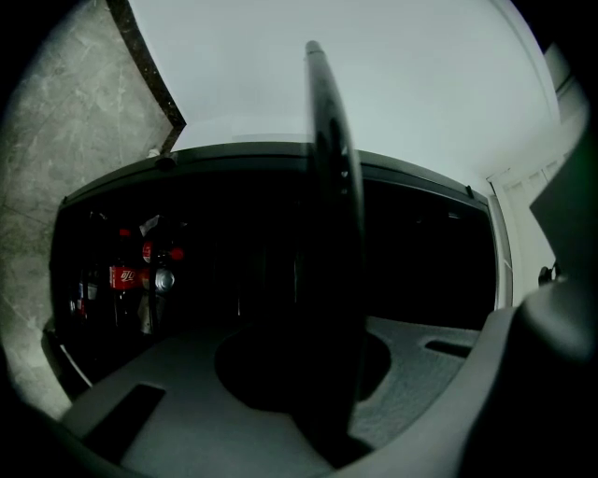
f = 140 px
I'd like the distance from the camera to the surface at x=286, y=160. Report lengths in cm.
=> 11.1
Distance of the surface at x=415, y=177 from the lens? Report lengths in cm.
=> 11.9
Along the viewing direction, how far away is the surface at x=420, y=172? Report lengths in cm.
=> 12.1
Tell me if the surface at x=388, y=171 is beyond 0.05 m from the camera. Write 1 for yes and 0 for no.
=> 1
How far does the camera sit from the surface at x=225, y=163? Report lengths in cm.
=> 10.7
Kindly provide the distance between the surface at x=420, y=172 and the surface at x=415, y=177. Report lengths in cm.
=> 1.6
